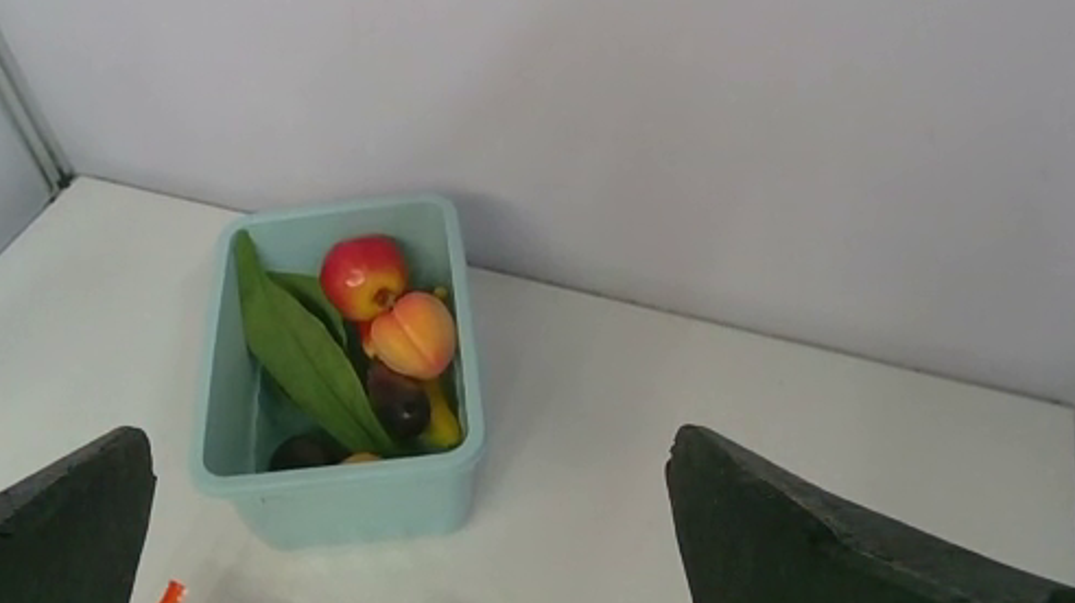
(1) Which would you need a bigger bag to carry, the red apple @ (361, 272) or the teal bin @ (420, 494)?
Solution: the teal bin
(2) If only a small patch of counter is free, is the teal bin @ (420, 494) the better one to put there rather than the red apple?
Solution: no
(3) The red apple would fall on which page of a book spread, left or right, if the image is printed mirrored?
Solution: right
